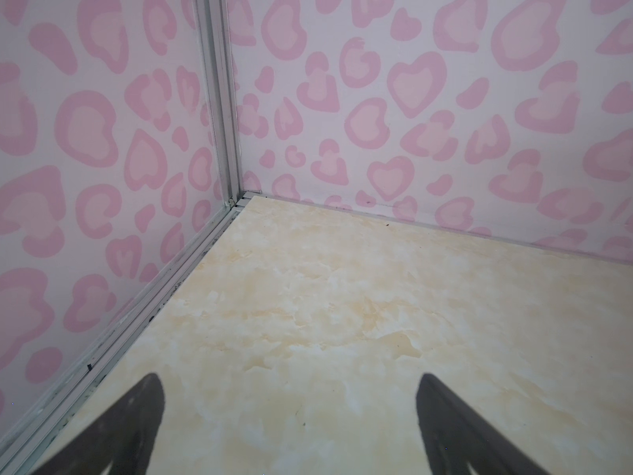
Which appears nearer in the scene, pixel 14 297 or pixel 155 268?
pixel 14 297

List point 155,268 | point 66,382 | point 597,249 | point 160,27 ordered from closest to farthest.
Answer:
point 66,382 → point 160,27 → point 155,268 → point 597,249

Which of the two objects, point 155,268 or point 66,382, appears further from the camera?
point 155,268

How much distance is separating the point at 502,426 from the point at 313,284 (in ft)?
0.687

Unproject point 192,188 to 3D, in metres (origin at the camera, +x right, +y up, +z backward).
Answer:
(-0.212, 0.077, -0.428)

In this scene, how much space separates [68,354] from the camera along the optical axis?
26.9cm

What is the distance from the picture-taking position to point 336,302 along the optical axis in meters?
0.324

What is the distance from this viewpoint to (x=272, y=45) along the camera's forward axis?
396 mm

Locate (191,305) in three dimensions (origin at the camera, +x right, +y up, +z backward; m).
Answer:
(-0.149, -0.076, -0.299)

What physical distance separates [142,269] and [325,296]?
0.260 m

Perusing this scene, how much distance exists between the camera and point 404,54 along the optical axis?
373mm

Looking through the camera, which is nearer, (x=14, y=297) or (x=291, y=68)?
(x=14, y=297)

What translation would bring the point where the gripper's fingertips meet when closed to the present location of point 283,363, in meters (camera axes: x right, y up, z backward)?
(-0.023, -0.065, -0.167)

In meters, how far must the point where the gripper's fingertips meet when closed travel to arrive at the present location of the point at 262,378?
0.175

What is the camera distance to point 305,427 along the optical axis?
0.221 meters

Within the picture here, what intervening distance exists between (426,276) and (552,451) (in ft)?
0.590

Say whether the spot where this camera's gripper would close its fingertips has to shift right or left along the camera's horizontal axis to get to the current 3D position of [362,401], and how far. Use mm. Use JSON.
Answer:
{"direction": "right", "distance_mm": 51}

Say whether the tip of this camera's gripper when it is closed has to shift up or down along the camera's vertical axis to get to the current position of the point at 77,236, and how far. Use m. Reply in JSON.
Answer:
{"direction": "up", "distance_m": 0.051}

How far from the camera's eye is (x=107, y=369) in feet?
0.831

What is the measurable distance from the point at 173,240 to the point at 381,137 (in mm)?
366

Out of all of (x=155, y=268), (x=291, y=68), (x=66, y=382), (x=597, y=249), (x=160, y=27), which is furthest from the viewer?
(x=597, y=249)

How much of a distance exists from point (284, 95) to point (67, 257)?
36.2 centimetres

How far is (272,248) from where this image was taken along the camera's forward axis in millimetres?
388

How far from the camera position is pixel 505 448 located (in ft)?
0.219

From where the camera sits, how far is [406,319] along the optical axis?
0.315m

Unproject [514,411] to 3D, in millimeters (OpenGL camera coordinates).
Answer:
(169, -141, -253)

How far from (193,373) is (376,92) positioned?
1.355 ft
